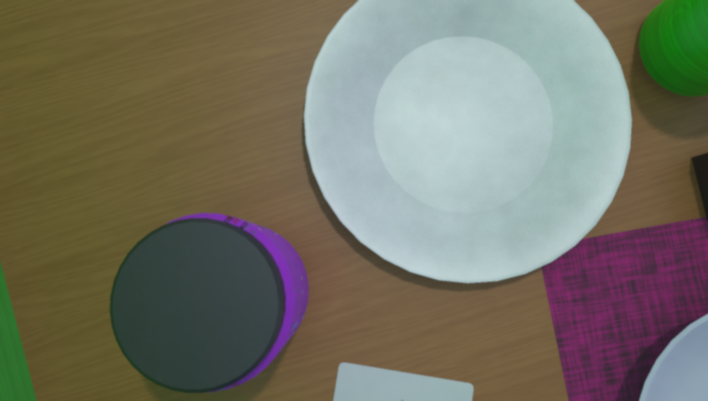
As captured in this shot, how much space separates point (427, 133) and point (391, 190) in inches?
1.74

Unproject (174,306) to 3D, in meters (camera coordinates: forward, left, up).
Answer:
(0.278, 0.081, -0.048)

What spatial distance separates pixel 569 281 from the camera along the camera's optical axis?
0.396 meters

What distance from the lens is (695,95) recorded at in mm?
398

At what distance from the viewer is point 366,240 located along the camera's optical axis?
379mm

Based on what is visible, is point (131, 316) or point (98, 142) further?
point (98, 142)

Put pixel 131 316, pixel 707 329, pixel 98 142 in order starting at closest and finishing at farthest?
pixel 131 316, pixel 707 329, pixel 98 142

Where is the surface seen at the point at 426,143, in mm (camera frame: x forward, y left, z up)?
(400, -47, 37)

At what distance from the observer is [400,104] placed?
40.3cm

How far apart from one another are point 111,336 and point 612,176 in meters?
0.330

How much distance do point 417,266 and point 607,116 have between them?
0.153 metres

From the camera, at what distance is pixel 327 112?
0.390 meters

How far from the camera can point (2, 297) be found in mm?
388

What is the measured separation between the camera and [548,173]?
397mm

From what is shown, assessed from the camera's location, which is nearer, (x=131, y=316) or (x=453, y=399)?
(x=131, y=316)

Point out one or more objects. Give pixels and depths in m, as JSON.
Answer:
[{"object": "jar", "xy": [207, 302], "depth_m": 0.279}]

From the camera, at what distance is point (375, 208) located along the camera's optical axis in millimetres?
388

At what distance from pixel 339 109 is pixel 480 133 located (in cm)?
9.3
